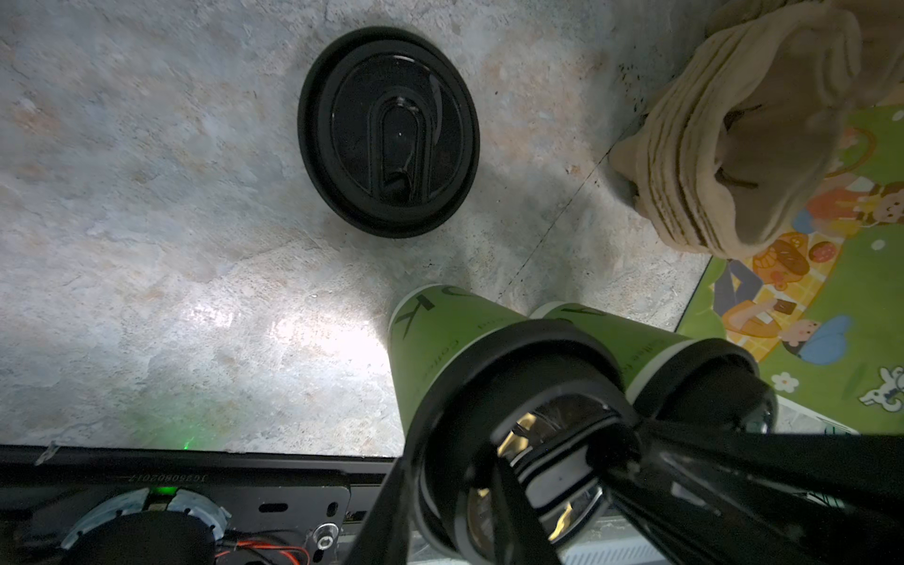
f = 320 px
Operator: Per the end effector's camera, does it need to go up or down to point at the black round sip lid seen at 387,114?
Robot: up
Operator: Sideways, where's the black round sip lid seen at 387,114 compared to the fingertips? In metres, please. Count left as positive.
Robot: 0.024
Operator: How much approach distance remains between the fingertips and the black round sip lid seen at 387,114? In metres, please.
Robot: 0.099
